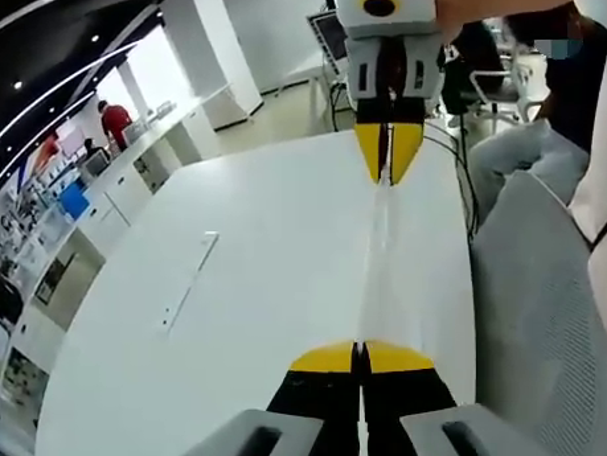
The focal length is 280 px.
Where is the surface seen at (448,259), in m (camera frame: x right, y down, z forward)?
(0.230, 0.054, 0.403)

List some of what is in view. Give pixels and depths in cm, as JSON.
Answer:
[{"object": "white table", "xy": [243, 288], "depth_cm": 53.7}]

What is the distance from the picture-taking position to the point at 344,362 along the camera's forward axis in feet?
0.30

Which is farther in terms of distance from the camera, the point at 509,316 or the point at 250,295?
the point at 250,295

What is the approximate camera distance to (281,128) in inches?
125.09

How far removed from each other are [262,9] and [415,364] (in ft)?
16.47

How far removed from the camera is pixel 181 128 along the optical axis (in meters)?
2.75

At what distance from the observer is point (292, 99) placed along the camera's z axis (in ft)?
13.03

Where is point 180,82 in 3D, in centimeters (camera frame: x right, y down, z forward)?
(-232.9, -249.5, 419.0)

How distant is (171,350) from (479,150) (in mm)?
1168

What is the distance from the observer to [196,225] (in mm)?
789

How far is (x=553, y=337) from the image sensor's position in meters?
0.18

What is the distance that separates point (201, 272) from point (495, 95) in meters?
1.90

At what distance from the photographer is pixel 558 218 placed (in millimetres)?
215

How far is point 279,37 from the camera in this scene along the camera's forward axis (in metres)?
3.81

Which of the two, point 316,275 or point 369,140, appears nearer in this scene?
point 369,140

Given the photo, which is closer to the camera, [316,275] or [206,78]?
[316,275]

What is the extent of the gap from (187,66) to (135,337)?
4353 millimetres
